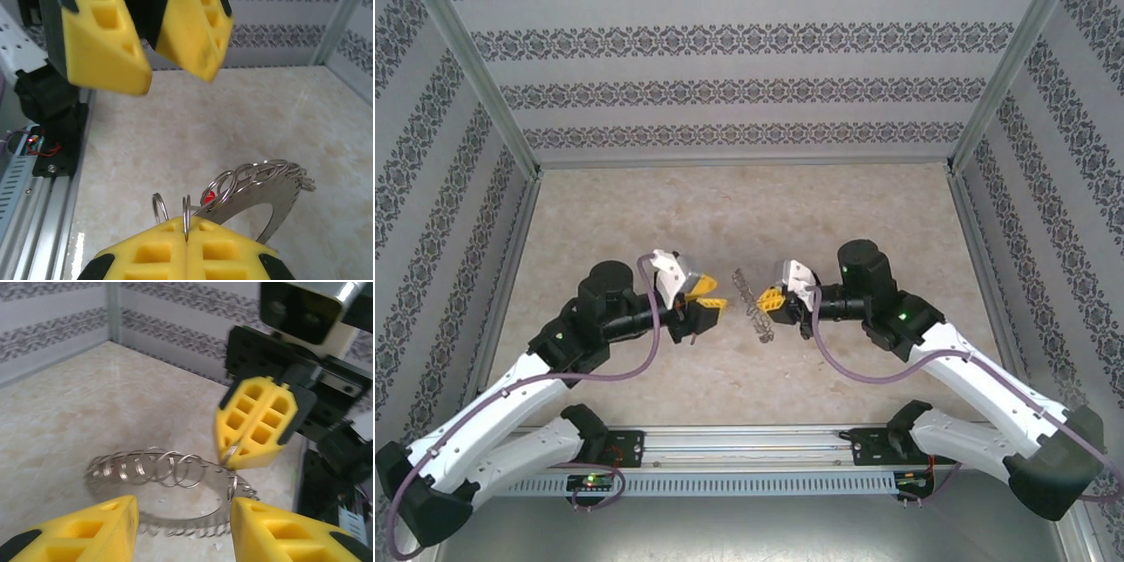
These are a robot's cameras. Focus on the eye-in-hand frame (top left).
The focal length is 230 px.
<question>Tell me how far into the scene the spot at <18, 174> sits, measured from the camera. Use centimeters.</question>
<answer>The distance from the camera to the spot at <18, 174> is 39.6 centimeters.</answer>
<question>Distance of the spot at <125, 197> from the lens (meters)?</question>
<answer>The distance between the lens and the spot at <125, 197> is 0.378 meters.</answer>
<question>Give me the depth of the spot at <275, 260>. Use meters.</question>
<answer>From where the picture was taken, the spot at <275, 260> is about 0.060 meters away.</answer>
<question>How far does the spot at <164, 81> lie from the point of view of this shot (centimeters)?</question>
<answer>The spot at <164, 81> appears at a camera distance of 62.1 centimeters.</answer>
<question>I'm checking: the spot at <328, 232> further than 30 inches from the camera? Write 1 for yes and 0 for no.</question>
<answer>0</answer>
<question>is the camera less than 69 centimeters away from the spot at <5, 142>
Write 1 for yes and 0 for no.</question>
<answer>1</answer>
